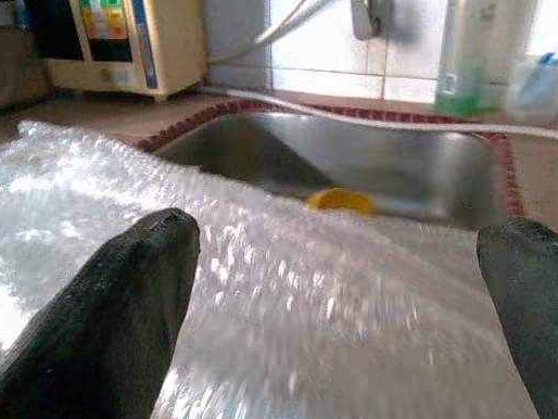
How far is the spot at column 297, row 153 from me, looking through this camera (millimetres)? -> The depth is 696 mm.
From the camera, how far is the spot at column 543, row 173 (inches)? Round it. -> About 18 in.
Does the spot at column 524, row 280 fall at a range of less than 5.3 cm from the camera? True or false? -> false
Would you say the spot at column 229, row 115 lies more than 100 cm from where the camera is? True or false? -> false
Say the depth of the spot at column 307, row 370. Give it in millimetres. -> The depth is 203 mm.
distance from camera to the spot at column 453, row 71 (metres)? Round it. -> I'd say 0.58 m.
